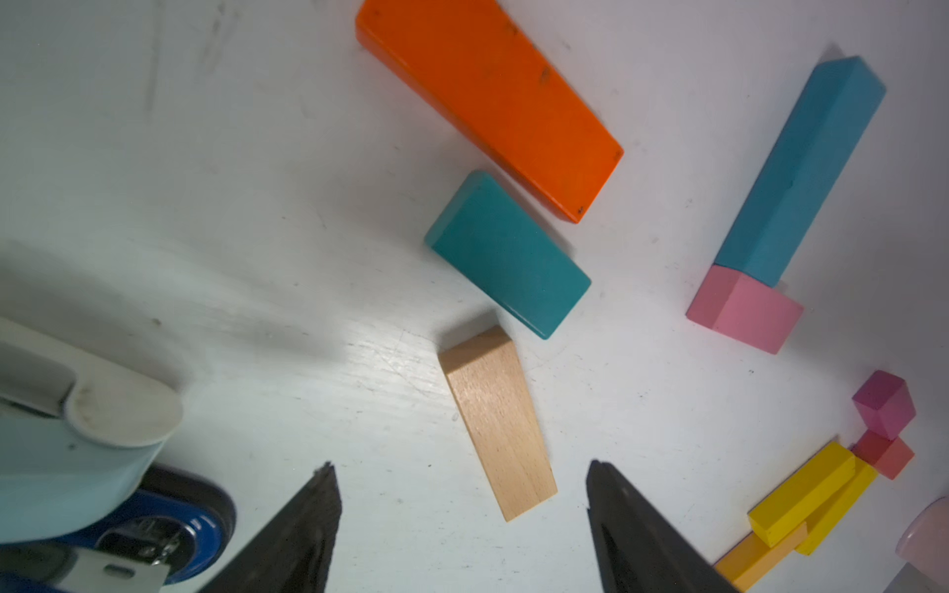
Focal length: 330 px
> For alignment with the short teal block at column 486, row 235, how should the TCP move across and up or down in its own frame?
0.5 centimetres right, 5.3 centimetres up
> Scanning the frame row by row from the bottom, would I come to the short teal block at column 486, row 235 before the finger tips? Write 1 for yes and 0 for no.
0
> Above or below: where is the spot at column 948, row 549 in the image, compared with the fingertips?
below
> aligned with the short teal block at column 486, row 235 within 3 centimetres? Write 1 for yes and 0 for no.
0
